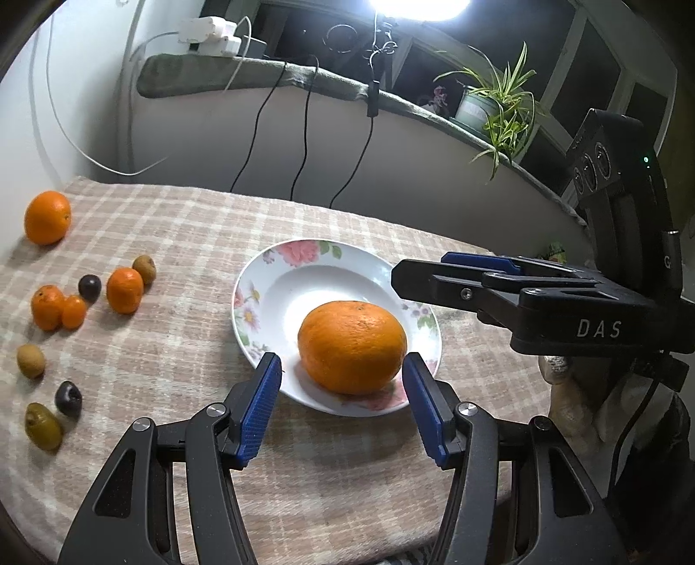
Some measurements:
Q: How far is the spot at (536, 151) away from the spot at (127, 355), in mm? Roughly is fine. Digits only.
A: 1929
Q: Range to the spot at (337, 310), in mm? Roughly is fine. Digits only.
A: 172
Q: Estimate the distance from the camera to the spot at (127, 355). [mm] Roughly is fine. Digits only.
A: 149
